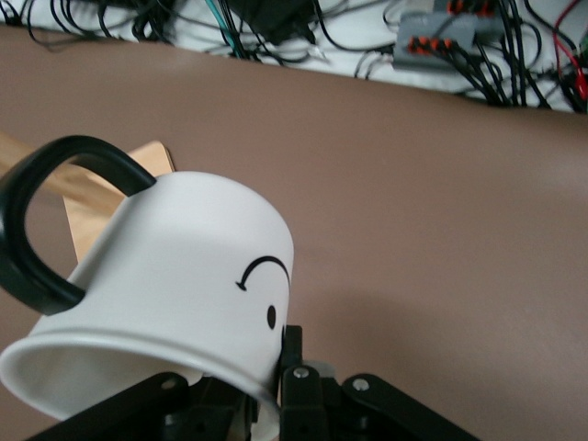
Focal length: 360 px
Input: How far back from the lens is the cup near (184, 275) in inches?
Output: Maybe 4.6 inches.
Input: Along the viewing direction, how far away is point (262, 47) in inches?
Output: It's roughly 20.6 inches from the lens.
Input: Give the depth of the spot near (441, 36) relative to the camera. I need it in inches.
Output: I'd estimate 17.3 inches.
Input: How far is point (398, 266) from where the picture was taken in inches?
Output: 16.4 inches, roughly.
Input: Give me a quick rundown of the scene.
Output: A white mug with a black handle and a simple face drawn on it is tipped over at the black gripper. Behind it is a plain brown surface with a light wooden piece on the left. A tangle of cables and some connectors runs along the top.
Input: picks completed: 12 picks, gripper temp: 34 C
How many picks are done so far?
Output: 12 picks are done so far.
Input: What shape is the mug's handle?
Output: It's a curved, C-shaped loop.
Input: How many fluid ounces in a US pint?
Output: 16 fluid ounces
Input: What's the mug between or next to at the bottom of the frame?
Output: the black gripper fingers
